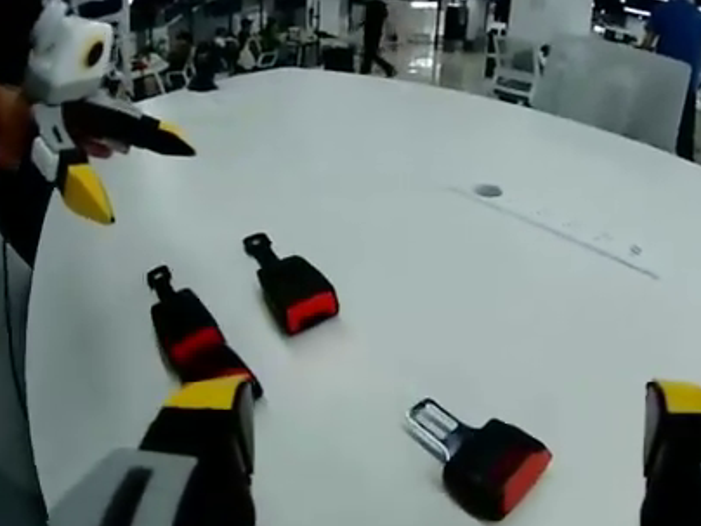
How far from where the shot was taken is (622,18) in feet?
12.57

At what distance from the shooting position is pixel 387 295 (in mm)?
313

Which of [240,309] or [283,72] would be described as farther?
[283,72]

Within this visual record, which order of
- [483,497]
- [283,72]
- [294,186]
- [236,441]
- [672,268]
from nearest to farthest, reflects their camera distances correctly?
[236,441] → [483,497] → [672,268] → [294,186] → [283,72]

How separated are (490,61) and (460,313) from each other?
211.53 inches

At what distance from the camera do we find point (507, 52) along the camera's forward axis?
9.440 ft

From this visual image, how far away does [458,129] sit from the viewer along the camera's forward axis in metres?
0.70

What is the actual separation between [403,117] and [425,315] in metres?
0.63

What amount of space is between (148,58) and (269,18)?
2.33m

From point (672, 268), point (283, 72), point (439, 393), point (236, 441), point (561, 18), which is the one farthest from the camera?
point (561, 18)

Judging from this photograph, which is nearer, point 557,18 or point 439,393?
point 439,393

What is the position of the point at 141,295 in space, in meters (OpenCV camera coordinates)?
(-0.215, 0.038, 0.327)

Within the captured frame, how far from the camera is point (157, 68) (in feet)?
13.33

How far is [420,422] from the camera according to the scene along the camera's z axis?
8.41 inches

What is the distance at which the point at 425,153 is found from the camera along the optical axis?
587 millimetres

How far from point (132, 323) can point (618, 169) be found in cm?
76.4

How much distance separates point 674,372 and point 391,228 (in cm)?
31.7

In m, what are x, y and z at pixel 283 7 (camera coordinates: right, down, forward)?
(-1.476, -4.449, 5.374)

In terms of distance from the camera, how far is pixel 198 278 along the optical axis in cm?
34.8

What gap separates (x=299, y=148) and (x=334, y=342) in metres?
0.45

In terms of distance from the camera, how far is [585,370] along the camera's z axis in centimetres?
22.2

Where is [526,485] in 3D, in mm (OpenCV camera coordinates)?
(82, 119, 148)
